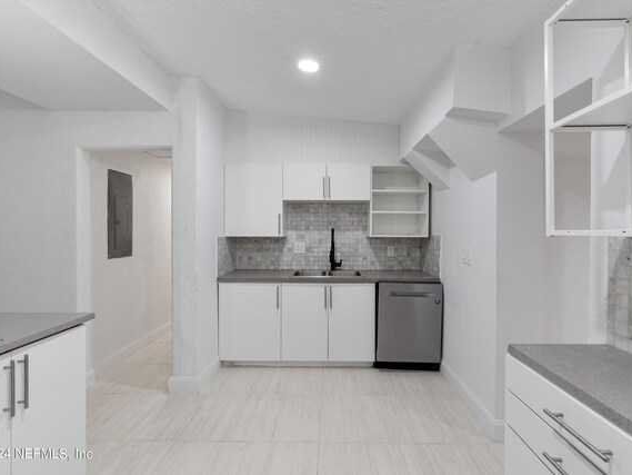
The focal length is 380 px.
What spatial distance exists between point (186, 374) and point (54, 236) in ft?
4.81

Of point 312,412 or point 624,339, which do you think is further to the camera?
point 312,412

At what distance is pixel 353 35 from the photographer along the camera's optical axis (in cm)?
213

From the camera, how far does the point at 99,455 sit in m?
2.23

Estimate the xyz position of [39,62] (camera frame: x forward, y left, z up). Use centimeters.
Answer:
(213, 150, 95)

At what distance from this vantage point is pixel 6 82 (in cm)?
241

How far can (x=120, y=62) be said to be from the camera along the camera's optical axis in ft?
7.51

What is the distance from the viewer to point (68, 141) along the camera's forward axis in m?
3.02

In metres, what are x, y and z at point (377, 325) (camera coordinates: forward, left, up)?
(3.51, -0.56, -0.80)

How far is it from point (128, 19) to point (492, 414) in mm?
3141

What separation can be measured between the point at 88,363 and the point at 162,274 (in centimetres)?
163

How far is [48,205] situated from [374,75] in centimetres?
265

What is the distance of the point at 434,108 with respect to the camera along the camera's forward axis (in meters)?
2.55

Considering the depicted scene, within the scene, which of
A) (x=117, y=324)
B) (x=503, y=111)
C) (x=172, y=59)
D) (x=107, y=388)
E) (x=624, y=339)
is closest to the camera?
(x=624, y=339)

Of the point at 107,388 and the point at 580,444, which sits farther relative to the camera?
the point at 107,388

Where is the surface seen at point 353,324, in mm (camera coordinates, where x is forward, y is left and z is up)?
(3535, -352, -799)

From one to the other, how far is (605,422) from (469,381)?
197 cm

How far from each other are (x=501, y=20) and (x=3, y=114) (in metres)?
3.53

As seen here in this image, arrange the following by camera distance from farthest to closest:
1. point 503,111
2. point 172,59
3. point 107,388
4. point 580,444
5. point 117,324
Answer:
point 117,324
point 107,388
point 172,59
point 503,111
point 580,444

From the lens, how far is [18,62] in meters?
2.12

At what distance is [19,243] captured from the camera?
9.92 feet

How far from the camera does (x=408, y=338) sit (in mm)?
3454

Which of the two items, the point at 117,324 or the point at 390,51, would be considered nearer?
the point at 390,51
